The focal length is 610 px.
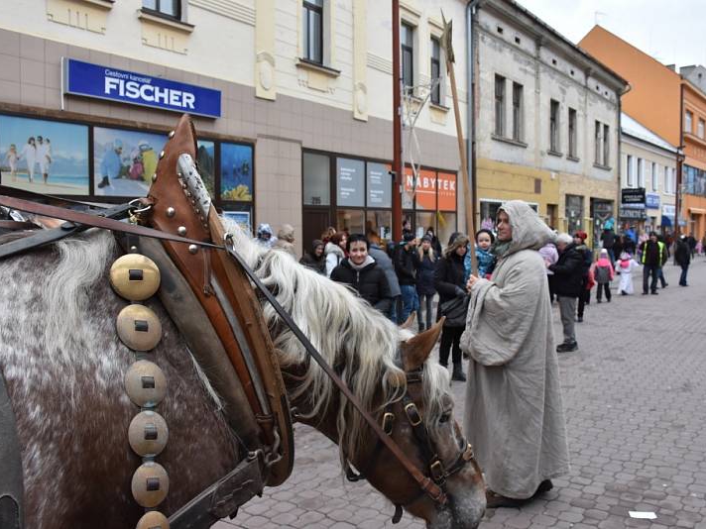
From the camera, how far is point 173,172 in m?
1.68

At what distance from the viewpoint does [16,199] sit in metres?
1.50

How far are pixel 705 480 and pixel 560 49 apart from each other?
67.9 ft

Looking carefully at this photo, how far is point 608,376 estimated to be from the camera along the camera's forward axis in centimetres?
713

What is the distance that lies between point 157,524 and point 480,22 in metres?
17.9

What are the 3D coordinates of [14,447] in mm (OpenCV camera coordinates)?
(-683, 369, 1236)

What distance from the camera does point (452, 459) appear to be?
78.8 inches

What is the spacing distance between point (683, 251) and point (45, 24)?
17.6m

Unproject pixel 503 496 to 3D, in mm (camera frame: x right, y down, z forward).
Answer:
(920, 1424, 3720)

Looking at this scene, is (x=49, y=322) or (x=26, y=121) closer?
(x=49, y=322)

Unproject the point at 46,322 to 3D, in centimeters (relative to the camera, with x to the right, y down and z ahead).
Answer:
(-71, 13, 141)

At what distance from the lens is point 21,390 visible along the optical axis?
132 centimetres

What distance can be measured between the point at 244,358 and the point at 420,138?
14.2m

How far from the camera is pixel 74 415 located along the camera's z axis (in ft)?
4.47

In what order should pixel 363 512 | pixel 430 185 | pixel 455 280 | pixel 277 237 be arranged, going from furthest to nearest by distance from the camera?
pixel 430 185 → pixel 277 237 → pixel 455 280 → pixel 363 512

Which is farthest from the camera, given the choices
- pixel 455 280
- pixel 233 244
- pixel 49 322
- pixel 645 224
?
pixel 645 224

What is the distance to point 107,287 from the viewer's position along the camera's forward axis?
153 cm

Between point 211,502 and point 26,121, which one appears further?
point 26,121

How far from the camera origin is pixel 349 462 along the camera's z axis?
1952 millimetres

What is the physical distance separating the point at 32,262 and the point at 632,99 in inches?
1786

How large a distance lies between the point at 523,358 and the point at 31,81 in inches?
281

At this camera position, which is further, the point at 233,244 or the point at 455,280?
the point at 455,280

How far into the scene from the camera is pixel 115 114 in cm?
869
